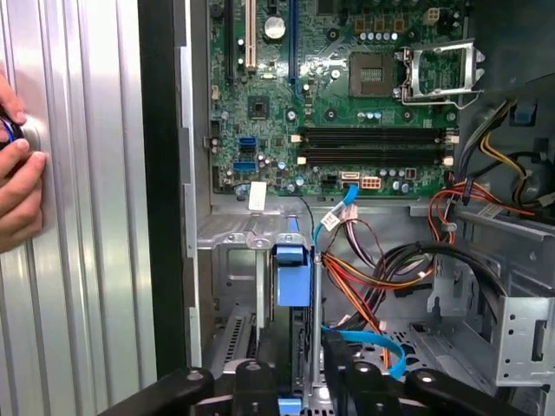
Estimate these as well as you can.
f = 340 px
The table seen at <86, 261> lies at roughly 383 mm from the camera.
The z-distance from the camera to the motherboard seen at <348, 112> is 336 mm.
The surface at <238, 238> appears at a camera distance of 213 mm.
